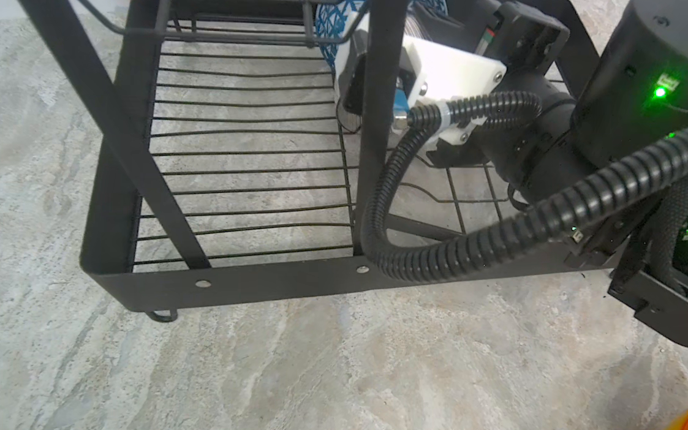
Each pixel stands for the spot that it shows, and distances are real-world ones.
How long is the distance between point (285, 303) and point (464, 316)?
0.138 m

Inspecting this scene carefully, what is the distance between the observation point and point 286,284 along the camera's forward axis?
29.3 centimetres

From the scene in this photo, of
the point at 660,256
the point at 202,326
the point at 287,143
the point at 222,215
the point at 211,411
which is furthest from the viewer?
the point at 287,143

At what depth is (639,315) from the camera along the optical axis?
0.197 metres

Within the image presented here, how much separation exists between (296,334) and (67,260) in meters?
0.169

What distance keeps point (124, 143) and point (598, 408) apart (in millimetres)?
334

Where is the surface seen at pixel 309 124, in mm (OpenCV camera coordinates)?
(-28, -77, 407)

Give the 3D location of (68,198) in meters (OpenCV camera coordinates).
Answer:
(-0.202, -0.009, 0.362)

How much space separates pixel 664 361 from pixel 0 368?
1.565 feet

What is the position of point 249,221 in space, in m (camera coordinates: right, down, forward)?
(-0.072, 0.007, 0.352)

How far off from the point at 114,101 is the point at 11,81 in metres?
0.324

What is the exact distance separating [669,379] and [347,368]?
0.264 m

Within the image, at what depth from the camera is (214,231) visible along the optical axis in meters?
0.345

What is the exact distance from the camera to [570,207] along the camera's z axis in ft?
0.304

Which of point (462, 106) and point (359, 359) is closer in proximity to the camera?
point (462, 106)

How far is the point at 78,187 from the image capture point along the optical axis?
1.204ft

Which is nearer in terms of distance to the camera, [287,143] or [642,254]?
[642,254]

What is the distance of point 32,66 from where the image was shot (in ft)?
1.417

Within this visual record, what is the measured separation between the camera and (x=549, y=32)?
0.240 metres

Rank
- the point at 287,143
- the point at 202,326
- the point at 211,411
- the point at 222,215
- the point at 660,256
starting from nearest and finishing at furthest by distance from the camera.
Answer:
the point at 660,256 < the point at 211,411 < the point at 202,326 < the point at 222,215 < the point at 287,143

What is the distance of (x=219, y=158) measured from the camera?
1.253ft

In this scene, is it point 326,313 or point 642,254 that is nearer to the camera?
point 642,254

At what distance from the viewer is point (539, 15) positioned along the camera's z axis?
235 millimetres
